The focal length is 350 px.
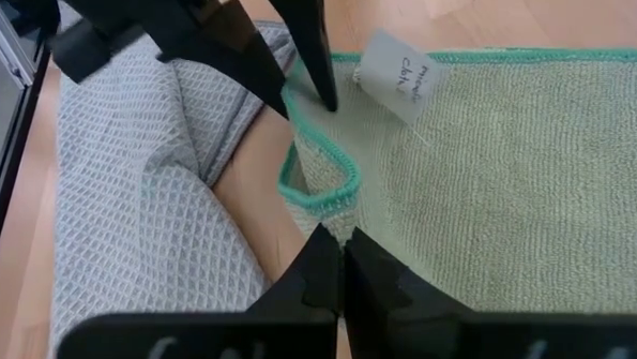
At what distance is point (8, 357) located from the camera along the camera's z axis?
221 mm

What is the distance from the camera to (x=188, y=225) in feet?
0.637

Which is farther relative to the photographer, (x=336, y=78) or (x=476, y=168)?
(x=336, y=78)

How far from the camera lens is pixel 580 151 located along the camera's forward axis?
0.150 meters

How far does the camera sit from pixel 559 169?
0.150 meters

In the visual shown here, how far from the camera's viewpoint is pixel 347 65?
0.206 m

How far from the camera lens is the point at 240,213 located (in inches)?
8.08

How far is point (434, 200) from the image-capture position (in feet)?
0.531

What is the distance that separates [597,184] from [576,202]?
0.037 feet

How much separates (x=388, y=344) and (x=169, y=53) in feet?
0.487

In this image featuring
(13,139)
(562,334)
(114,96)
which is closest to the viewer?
(562,334)

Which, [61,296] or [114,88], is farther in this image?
[114,88]

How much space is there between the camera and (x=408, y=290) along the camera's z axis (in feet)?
0.216

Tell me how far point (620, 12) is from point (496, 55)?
59 mm

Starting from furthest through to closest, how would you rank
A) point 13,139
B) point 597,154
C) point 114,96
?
point 13,139 > point 114,96 > point 597,154

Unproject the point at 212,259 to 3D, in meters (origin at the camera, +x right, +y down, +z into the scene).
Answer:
(-0.057, 0.043, 0.185)

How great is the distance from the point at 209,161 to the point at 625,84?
8.66 inches

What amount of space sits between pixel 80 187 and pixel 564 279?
0.981 feet

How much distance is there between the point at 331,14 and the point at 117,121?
187mm

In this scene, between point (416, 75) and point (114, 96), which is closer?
point (416, 75)

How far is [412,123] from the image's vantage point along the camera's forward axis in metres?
0.180

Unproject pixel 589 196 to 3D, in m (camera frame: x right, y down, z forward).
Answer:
(0.109, 0.007, 0.142)

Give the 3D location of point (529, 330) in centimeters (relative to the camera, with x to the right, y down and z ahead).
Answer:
(2.1, 1.5, 3.5)
